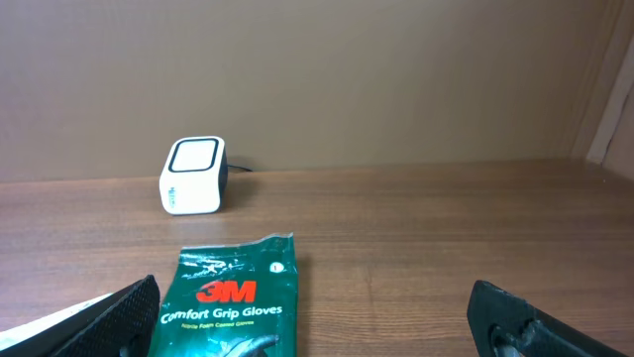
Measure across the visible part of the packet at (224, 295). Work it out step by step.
Actual span ≈ 13.1 cm
Edges: (166, 295), (296, 295)
Span in the image = 296 - 166 = 130 px
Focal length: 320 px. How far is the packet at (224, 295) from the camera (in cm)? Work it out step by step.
Depth = focal length * actual span / span in the image = 320 * 13.1 / 130 = 32.2 cm
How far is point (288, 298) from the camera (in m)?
0.312
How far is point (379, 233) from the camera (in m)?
0.433
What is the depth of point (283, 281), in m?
0.334
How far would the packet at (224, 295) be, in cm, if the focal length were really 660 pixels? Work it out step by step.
Depth = focal length * actual span / span in the image = 660 * 13.1 / 130 = 66.5 cm
